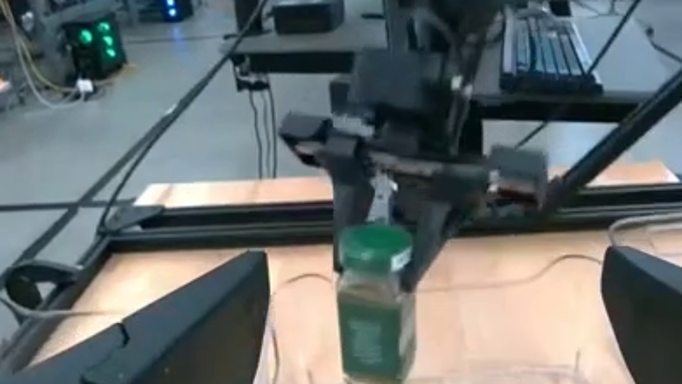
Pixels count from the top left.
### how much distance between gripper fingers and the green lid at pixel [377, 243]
22.7 cm

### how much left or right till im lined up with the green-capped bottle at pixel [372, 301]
1.5 cm left

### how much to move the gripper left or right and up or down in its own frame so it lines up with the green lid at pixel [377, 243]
1.2 cm left, then 10.1 cm down

